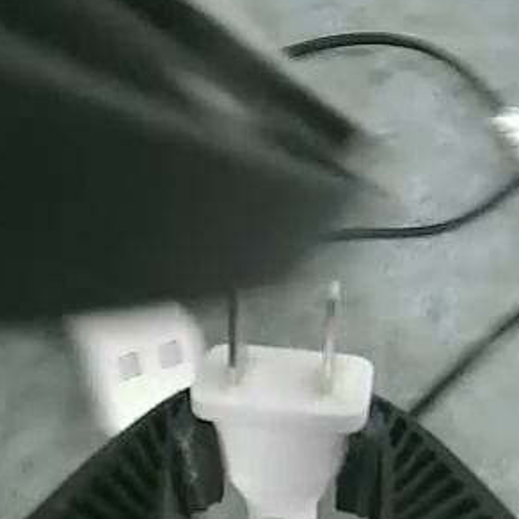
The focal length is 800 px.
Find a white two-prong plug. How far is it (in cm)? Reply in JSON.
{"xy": [285, 407], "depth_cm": 11.8}
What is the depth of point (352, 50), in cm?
28.3
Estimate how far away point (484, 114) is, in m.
0.306
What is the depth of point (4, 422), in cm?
22.8
